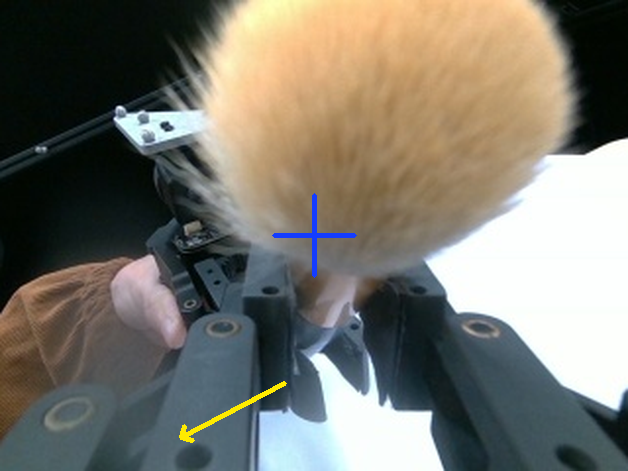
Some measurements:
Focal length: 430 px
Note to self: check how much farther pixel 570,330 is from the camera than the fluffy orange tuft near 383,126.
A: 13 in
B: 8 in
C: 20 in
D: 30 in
B

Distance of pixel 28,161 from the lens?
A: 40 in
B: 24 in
A

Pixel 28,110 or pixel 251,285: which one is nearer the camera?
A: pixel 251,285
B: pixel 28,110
A

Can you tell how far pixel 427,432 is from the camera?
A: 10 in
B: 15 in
A

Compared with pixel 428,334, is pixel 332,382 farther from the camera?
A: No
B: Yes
B

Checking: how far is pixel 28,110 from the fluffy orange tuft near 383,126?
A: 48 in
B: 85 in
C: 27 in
A

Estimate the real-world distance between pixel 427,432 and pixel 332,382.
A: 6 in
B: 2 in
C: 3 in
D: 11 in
C

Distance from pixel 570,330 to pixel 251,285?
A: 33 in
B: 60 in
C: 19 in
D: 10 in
D

